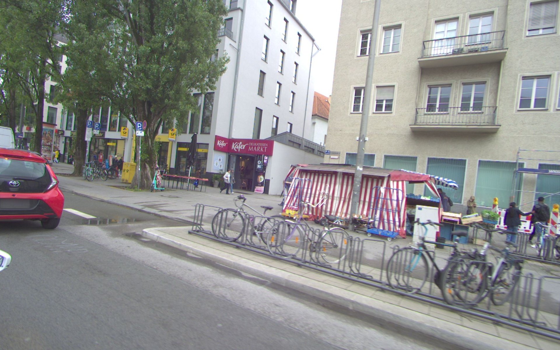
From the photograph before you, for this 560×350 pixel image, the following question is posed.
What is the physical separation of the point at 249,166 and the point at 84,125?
45.2 ft

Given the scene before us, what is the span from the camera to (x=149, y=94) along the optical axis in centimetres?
1471

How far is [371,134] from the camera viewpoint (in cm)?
1955

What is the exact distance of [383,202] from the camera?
31.9ft

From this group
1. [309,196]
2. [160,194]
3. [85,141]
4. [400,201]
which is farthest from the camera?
[85,141]

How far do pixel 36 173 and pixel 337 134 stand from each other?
17.8 meters

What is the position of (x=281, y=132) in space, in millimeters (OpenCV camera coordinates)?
(5, -5499, 32662)

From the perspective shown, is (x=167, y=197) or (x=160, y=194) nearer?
(x=167, y=197)

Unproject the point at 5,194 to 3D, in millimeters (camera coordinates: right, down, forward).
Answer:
(-4563, 191, 4764)

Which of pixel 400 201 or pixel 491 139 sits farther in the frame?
pixel 491 139

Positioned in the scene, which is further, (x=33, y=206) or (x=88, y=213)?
(x=88, y=213)

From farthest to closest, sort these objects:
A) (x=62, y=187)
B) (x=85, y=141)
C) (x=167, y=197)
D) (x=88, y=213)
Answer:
(x=85, y=141)
(x=167, y=197)
(x=88, y=213)
(x=62, y=187)

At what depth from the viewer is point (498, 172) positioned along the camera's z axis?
1592cm

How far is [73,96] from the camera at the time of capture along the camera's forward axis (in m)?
14.5

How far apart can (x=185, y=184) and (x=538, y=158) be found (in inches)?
902

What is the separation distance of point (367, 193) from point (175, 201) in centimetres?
784

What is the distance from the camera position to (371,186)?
33.2 ft

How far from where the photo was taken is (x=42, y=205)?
17.1ft

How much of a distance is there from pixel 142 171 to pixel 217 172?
31.7 feet

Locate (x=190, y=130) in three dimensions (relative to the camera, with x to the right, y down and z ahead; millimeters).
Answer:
(-8238, -4580, 26071)

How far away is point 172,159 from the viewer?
88.7ft

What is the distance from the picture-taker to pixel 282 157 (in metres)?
24.7

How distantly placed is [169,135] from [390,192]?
72.6 feet
